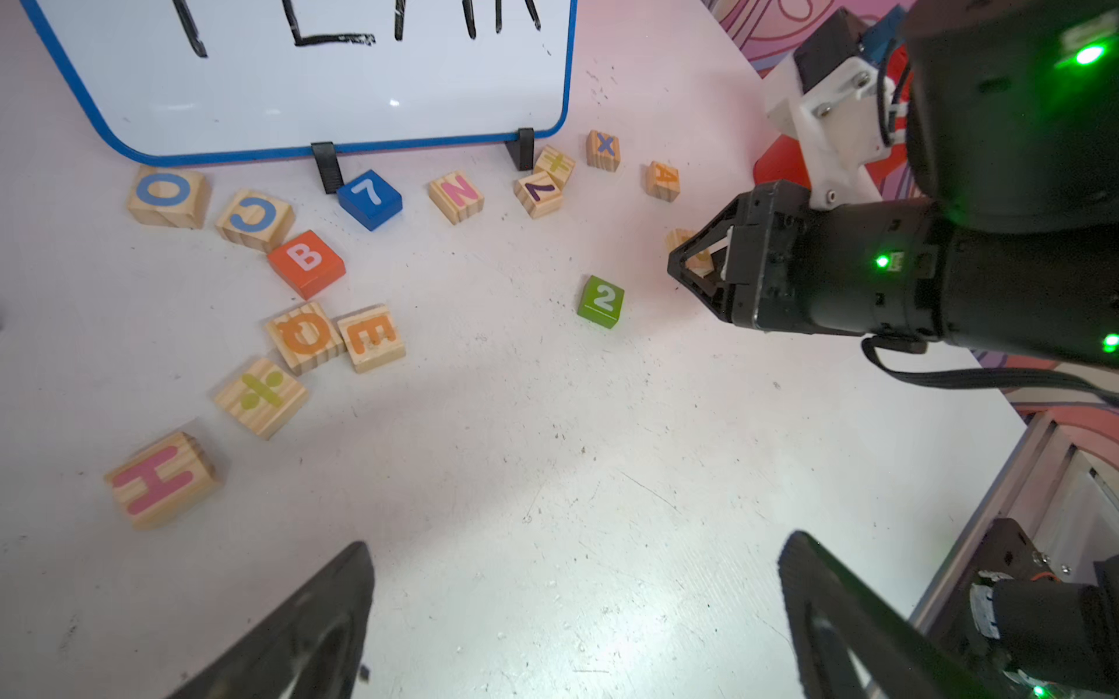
**Question:** If you're looking at the blue cube seen at (370, 200) in the image and want to look at the block seen at (165, 479) next, which way do you shift your gaze, right or left?
**Answer:** Left

**Question:** To push the block seen at (165, 479) closer to the green cube seen at (600, 307), which way in the camera image should the gripper shove it, right or left?
**Answer:** Right

**Question:** Suppose a depth sensor read the blue cube seen at (370, 200) as exactly as far away as the block seen at (165, 479), and the reading for the block seen at (165, 479) was accurate. Was the reading for the blue cube seen at (370, 200) too high or too low?
**Answer:** Too low

**Question:** Would the block seen at (165, 479) need a longer hook than the green cube seen at (600, 307) to pull it in to the camera?
**Answer:** No

